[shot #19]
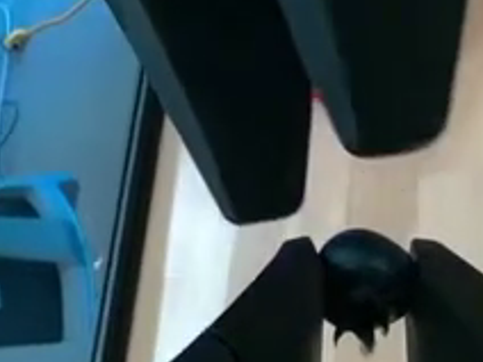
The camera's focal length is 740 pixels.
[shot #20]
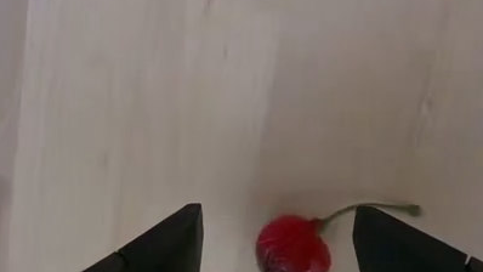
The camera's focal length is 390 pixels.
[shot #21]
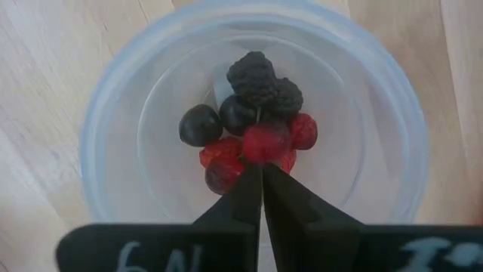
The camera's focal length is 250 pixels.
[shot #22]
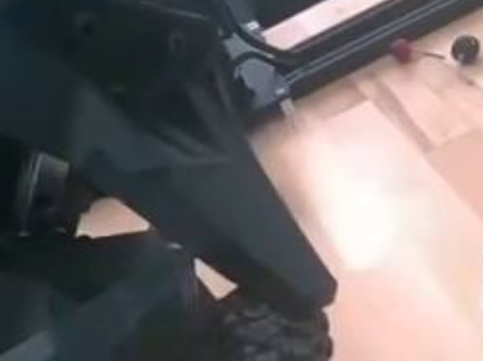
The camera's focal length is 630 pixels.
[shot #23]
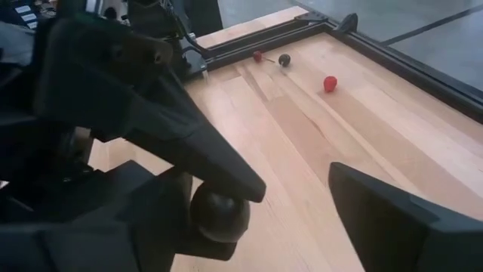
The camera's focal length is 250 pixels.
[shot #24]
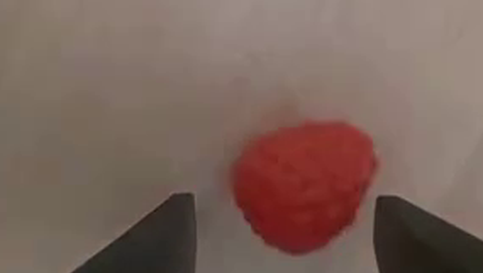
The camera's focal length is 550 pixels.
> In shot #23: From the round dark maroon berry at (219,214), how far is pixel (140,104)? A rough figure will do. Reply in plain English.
A straight line from the round dark maroon berry at (219,214) to pixel (140,104) would be 2 inches long.
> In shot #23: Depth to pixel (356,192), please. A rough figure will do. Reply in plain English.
Looking through the camera, pixel (356,192) is about 3 inches away.
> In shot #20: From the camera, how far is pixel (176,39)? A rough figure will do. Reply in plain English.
The estimated depth of pixel (176,39) from the camera is 5 inches.
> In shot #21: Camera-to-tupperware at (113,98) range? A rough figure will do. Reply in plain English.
In camera coordinates, the tupperware at (113,98) has a depth of 6 inches.
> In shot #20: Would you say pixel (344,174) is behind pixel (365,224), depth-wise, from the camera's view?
Yes.
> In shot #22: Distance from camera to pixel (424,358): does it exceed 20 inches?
No.
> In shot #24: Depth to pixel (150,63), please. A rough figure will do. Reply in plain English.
Pixel (150,63) appears at a camera distance of 4 inches.
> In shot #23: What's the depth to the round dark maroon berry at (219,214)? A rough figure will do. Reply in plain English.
Seen from the camera, the round dark maroon berry at (219,214) lies at a depth of 4 inches.
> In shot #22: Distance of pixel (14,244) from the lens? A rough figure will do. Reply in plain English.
Pixel (14,244) is at a depth of 6 inches.
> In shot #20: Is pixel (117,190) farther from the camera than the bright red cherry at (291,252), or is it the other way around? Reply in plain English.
Between pixel (117,190) and the bright red cherry at (291,252), the greater distance from the camera belongs to pixel (117,190).
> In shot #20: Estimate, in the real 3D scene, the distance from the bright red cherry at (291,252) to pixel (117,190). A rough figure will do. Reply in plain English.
Going straight from the bright red cherry at (291,252) to pixel (117,190) covers 3 inches.
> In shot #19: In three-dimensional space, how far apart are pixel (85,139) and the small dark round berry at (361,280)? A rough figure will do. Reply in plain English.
Going straight from pixel (85,139) to the small dark round berry at (361,280) covers 94 inches.
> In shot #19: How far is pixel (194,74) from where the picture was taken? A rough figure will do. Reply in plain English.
Looking through the camera, pixel (194,74) is about 4 inches away.
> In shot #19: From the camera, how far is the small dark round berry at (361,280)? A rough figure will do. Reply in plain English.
Looking through the camera, the small dark round berry at (361,280) is about 4 inches away.
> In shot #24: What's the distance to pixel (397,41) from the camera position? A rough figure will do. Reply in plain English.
Pixel (397,41) has a depth from the camera of 4 inches.
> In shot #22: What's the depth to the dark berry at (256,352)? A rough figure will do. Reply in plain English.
The dark berry at (256,352) sits 4 inches from the camera.
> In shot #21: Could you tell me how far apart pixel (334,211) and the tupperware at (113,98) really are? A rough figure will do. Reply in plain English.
Going straight from pixel (334,211) to the tupperware at (113,98) covers 6 inches.
